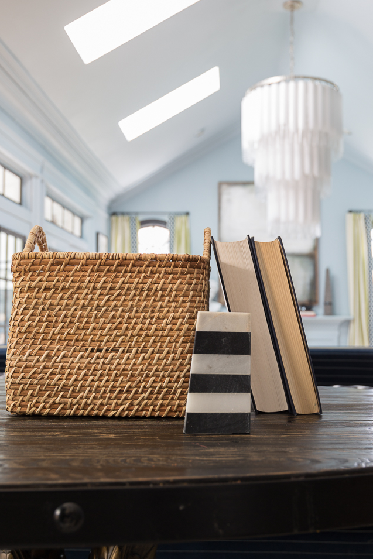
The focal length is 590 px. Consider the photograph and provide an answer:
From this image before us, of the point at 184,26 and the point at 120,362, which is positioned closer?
the point at 120,362

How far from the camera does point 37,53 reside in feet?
13.6

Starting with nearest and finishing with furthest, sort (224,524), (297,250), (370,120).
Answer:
(224,524), (370,120), (297,250)

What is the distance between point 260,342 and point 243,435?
0.19m

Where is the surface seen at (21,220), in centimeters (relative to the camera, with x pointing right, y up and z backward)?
(-134, 47, -494)

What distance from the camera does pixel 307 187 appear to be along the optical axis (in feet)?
14.4

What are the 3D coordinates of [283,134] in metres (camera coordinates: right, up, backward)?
(0.66, 0.99, -4.08)

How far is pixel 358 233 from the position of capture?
7529 mm

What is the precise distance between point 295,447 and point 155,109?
5588mm

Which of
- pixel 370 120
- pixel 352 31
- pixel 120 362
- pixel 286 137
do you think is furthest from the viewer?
pixel 370 120

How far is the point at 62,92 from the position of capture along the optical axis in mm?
4685

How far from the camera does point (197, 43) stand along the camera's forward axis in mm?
5045

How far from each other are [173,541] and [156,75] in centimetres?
512

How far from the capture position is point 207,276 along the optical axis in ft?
2.42

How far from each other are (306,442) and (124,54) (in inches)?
175

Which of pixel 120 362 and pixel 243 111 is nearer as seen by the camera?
pixel 120 362

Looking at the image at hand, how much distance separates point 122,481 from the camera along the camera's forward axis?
1.32ft

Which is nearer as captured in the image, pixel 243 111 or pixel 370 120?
pixel 243 111

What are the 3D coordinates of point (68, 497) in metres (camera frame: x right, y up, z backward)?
(-0.08, -0.15, -0.40)

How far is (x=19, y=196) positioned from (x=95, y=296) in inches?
178

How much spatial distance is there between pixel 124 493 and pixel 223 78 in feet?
20.1

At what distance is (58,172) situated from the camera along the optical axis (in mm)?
5645

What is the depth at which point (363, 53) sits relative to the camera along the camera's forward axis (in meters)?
5.37
